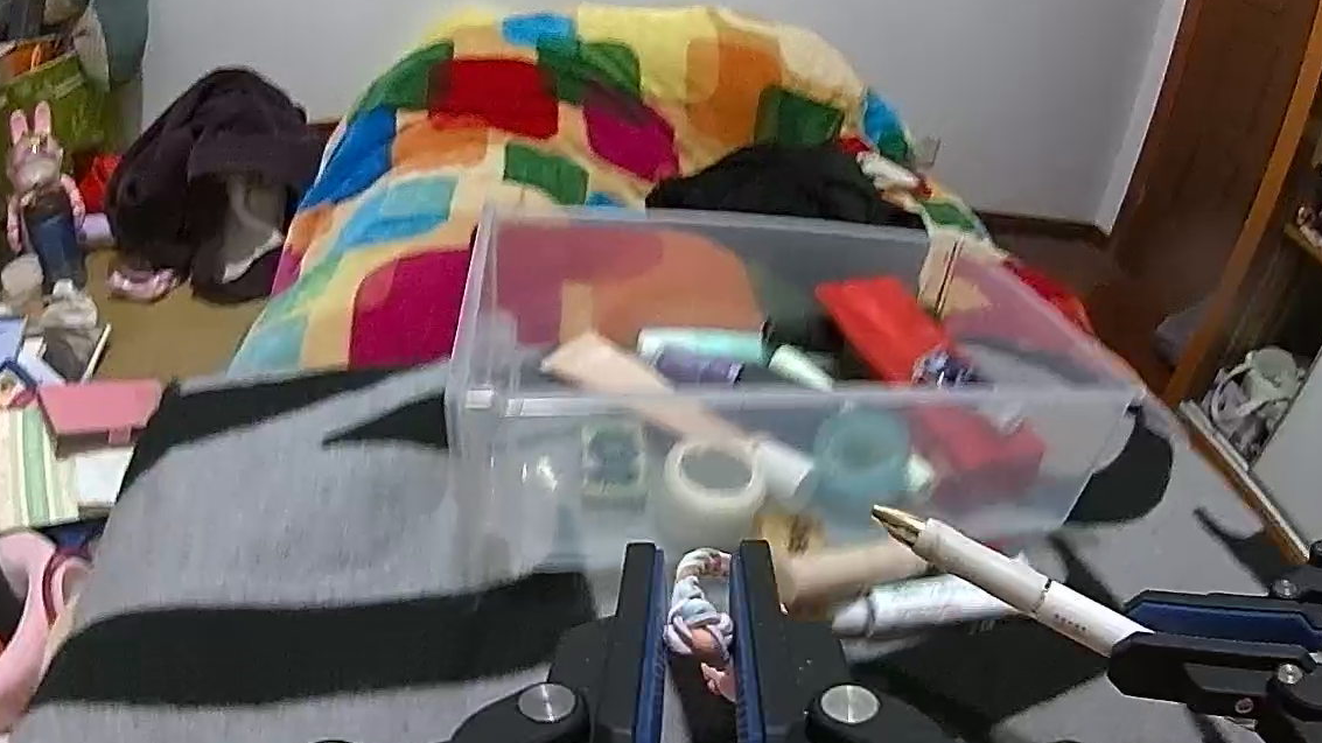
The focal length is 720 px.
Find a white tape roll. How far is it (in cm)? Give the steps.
Location: (711, 492)
Edges: (656, 495), (767, 495)
Span in the image = 767 - 656 = 111 px
Actual span: about 3.6 cm
Distance from the camera = focal length * actual span / span in the image = 720 * 3.6 / 111 = 23.4 cm
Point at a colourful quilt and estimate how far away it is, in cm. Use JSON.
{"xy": [523, 113], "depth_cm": 77.6}
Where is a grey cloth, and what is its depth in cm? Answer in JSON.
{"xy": [277, 524], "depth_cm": 22.0}
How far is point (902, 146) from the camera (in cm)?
106.9
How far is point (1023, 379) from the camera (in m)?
0.324
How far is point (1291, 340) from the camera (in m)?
1.316
